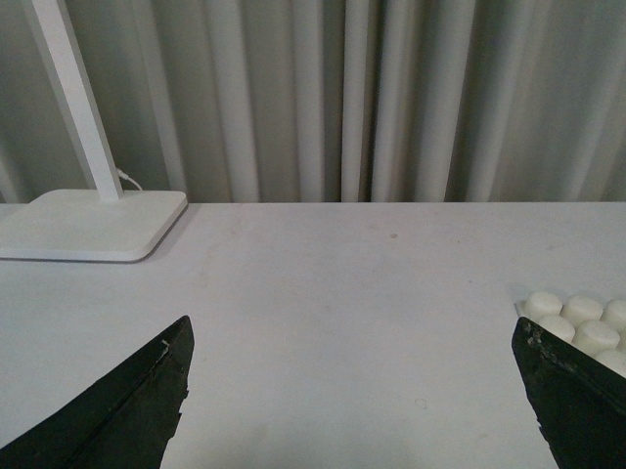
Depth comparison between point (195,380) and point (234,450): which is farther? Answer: point (195,380)
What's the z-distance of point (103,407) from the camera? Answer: 0.068 m
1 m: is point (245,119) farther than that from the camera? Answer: no
